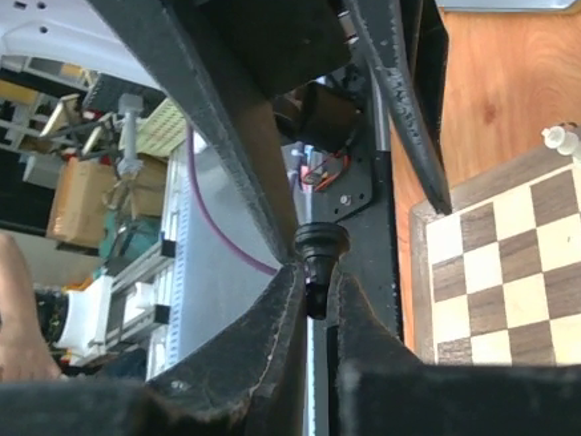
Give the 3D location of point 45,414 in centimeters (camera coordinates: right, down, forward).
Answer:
(-1.4, 1.1, 3.5)

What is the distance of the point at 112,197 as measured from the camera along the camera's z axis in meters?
3.580

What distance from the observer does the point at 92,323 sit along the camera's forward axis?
113.6 cm

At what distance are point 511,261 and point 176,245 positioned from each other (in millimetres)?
686

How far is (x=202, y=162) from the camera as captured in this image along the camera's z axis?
0.966m

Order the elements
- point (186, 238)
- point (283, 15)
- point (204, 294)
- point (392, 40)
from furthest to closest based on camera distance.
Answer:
point (186, 238) > point (204, 294) > point (283, 15) > point (392, 40)

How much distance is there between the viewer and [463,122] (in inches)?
18.28

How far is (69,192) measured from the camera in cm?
379.2

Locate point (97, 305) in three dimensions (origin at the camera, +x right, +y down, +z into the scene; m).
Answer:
(-0.372, 0.169, 1.152)

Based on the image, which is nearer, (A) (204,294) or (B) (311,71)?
(B) (311,71)

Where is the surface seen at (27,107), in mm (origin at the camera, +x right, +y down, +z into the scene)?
(-1834, -782, 4164)

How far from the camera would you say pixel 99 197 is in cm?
379.7

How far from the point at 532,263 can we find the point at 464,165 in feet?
0.416

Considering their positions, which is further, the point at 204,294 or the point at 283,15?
the point at 204,294

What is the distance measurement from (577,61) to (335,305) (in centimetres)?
34.9

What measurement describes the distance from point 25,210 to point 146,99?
3689mm

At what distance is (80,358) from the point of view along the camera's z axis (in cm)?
112.5

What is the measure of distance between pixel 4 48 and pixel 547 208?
423 millimetres

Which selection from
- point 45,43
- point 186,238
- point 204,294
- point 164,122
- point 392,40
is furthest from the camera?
point 164,122

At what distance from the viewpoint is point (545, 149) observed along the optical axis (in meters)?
0.358

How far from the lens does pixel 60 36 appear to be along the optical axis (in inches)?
18.42

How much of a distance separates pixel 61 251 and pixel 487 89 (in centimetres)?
420.8

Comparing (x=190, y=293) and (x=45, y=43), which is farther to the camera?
(x=190, y=293)
